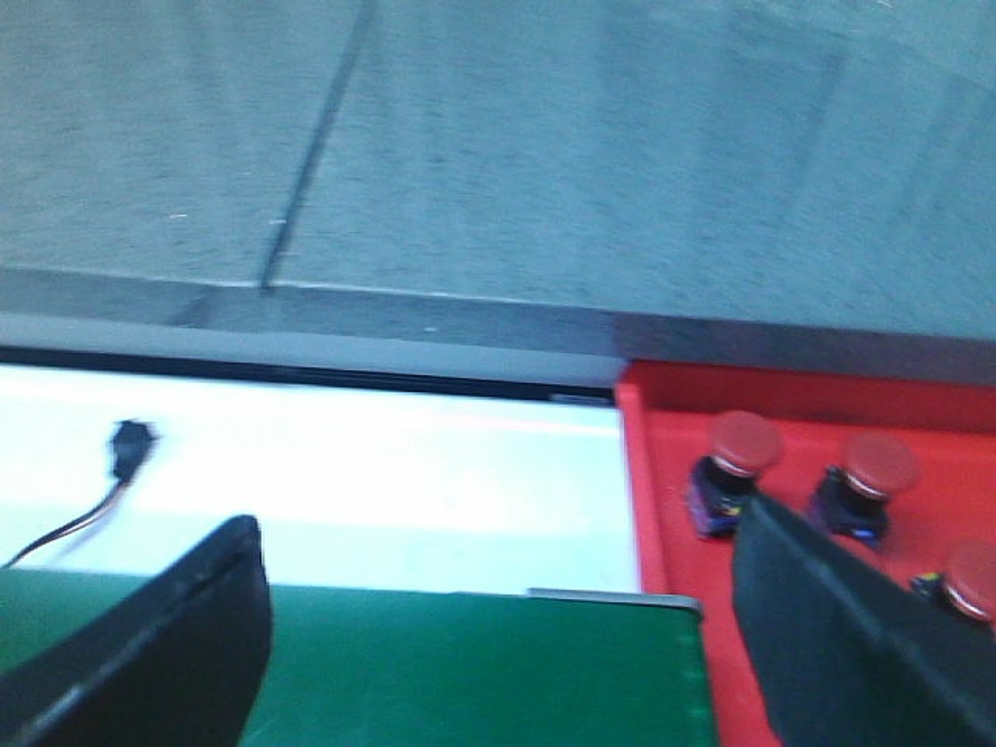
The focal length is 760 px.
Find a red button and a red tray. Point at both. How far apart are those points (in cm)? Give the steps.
Red button: pixel (744, 439), depth ≈ 39.8 cm
Red tray: pixel (669, 400), depth ≈ 50.0 cm
Difference across the image ≈ 2.1 cm
Depth difference = 50.0 − 39.8 = 10.2 cm
Distance = √(difference across the image² + depth difference²) = √(2.1² + 10.2²) = 10.4 cm
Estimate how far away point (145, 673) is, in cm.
7.7
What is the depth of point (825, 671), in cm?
8.7
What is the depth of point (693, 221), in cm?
50.7
